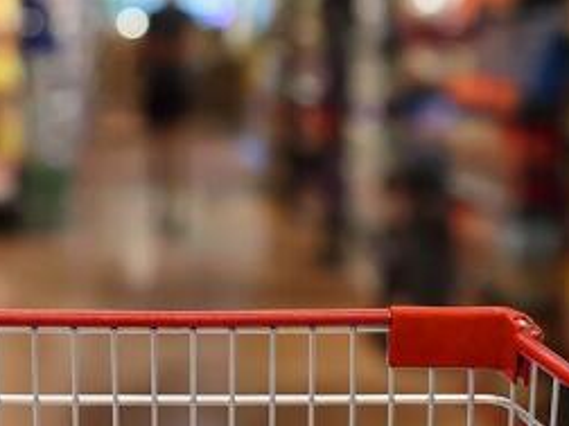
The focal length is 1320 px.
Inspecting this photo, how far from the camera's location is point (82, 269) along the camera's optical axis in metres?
8.13

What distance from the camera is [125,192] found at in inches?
497

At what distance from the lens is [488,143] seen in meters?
4.54

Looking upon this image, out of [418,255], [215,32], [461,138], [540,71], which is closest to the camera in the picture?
[540,71]

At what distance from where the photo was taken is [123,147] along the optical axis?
1810 cm

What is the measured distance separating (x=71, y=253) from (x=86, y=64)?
1002 cm

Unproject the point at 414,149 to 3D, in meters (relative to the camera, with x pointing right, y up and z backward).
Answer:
(0.58, 0.28, -6.01)

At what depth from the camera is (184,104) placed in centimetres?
1196

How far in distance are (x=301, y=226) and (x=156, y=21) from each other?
2.58 m

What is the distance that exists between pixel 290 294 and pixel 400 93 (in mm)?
1512

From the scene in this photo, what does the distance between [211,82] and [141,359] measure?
17.7 m

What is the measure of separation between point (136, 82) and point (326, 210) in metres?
16.4

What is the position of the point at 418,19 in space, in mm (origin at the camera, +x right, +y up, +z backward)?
(605, 883, -6080)

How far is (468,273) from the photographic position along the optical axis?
505 centimetres

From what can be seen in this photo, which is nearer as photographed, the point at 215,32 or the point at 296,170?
the point at 296,170

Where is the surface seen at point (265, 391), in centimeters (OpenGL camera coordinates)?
(-8, -68, -507)

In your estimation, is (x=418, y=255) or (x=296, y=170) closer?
(x=418, y=255)

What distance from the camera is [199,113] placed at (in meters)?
22.9

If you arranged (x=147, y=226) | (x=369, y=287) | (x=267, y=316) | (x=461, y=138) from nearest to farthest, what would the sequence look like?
(x=267, y=316) < (x=461, y=138) < (x=369, y=287) < (x=147, y=226)

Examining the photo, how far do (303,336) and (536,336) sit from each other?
4549 mm

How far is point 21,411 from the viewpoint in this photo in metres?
4.85

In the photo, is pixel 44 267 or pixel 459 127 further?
pixel 44 267

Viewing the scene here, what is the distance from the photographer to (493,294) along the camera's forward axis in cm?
457
